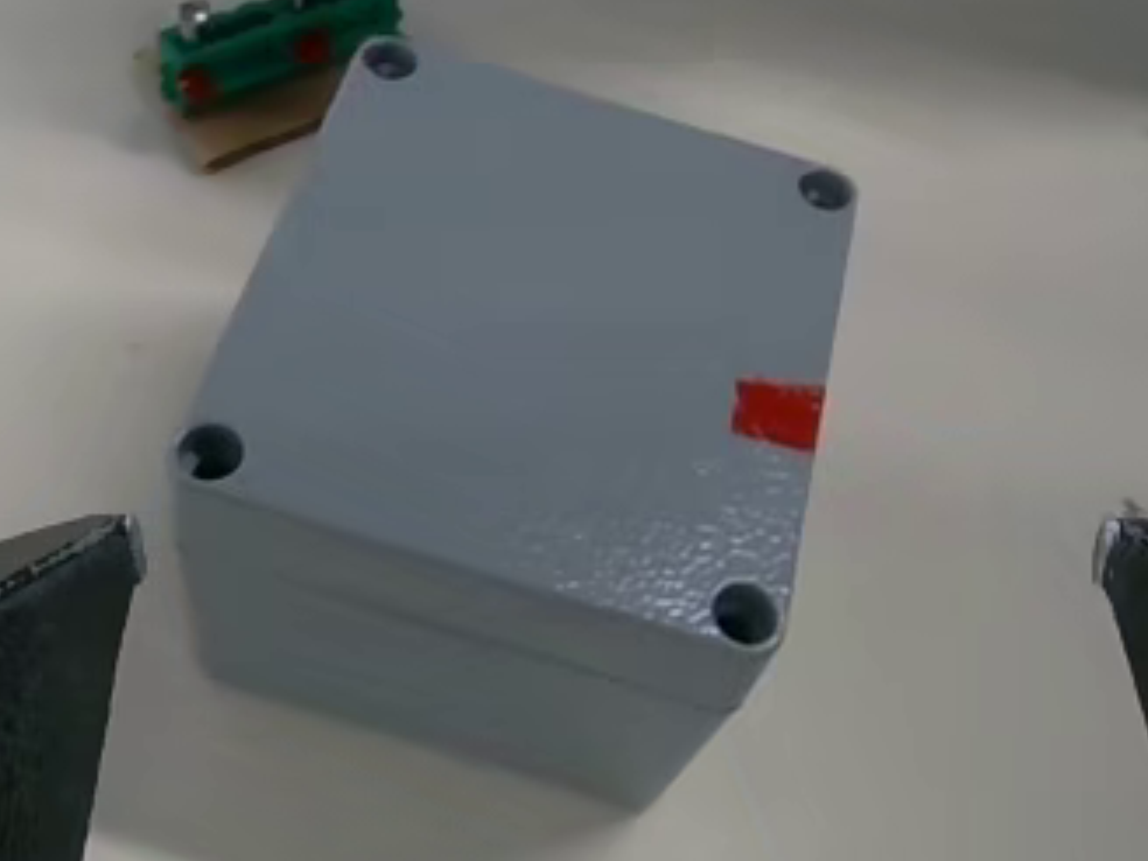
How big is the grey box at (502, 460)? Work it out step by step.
True span ≈ 9.1 cm
Opposite edges: (418, 737), (611, 108)
Apparent span = √((611 − 418)² + (737 − 108)²) = 658 px
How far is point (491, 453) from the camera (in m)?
0.16
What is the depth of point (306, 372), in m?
0.16
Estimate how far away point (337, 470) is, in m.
0.16
